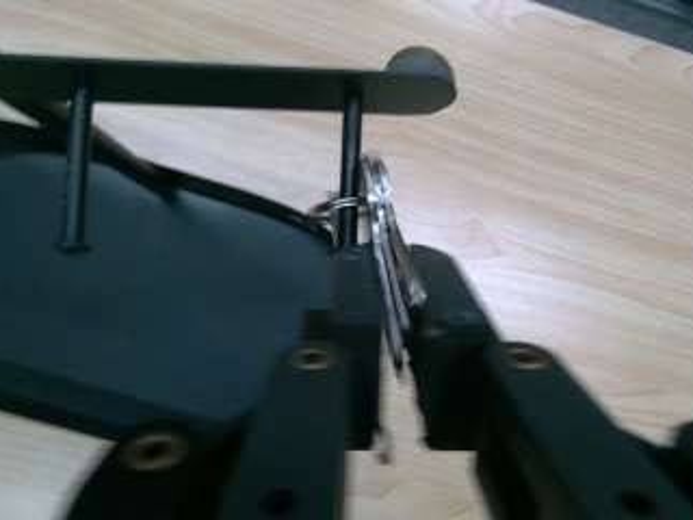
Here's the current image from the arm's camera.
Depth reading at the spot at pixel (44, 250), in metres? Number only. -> 0.284
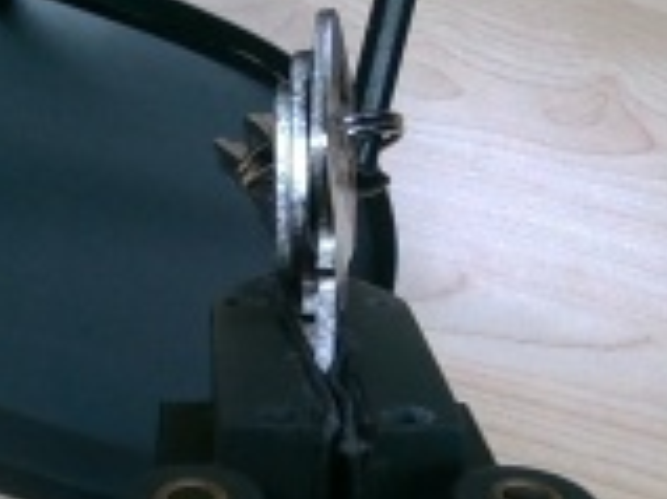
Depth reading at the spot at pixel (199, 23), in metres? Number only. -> 0.283
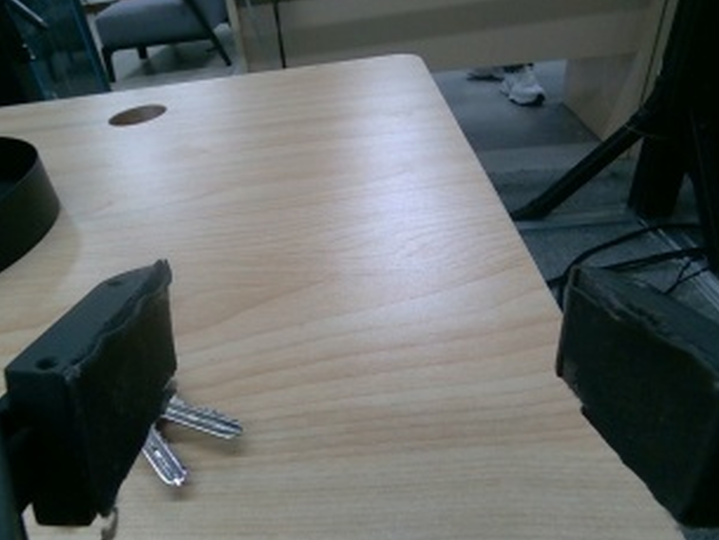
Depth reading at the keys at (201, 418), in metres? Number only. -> 0.154
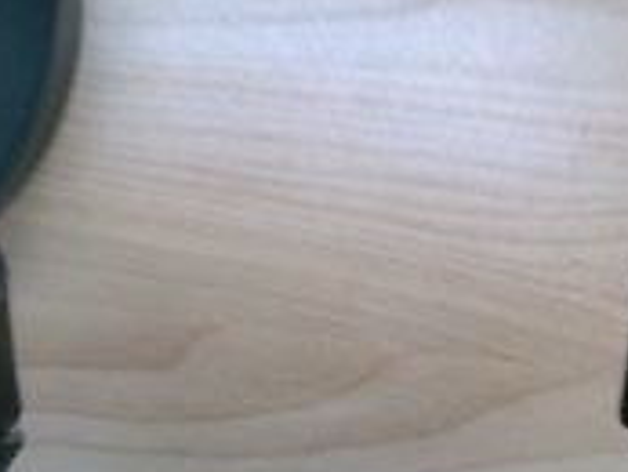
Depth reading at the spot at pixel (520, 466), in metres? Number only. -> 0.223
